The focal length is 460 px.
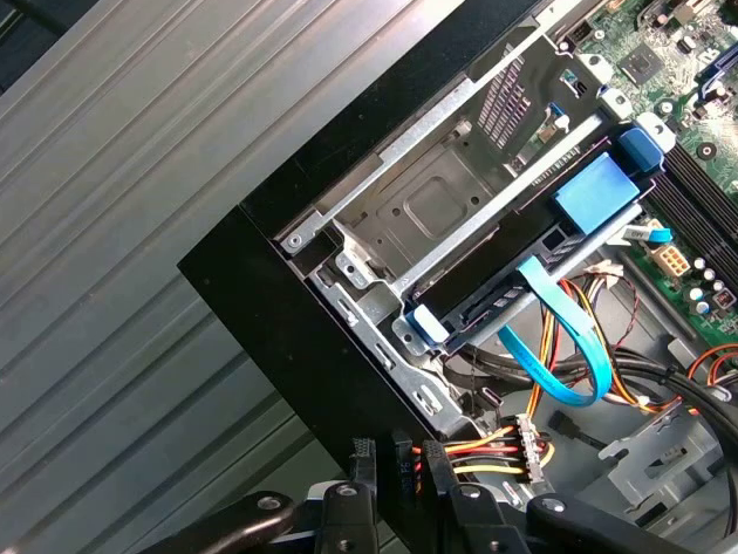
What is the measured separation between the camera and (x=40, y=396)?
377 millimetres

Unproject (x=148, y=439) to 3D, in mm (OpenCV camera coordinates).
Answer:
(-177, 131, 367)

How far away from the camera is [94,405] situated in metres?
0.37

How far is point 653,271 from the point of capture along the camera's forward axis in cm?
30.8

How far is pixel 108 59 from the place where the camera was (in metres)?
0.37

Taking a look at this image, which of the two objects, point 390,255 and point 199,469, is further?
point 199,469

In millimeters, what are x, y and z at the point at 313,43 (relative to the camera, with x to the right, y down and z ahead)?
(-42, -178, 353)

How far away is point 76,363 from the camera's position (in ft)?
1.23

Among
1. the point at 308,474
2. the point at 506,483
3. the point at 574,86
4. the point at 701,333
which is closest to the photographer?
the point at 506,483

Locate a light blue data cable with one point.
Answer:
(595,357)

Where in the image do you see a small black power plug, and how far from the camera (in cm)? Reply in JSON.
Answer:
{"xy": [400, 462], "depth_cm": 15.8}

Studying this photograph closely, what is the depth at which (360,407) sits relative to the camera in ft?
0.56

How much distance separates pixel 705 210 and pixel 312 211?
0.27 meters

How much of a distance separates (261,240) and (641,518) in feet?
1.05

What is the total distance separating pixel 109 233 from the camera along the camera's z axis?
0.37 meters

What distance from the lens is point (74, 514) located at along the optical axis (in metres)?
0.37

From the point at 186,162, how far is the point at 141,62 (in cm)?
8.9

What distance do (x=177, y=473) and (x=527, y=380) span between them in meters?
0.28
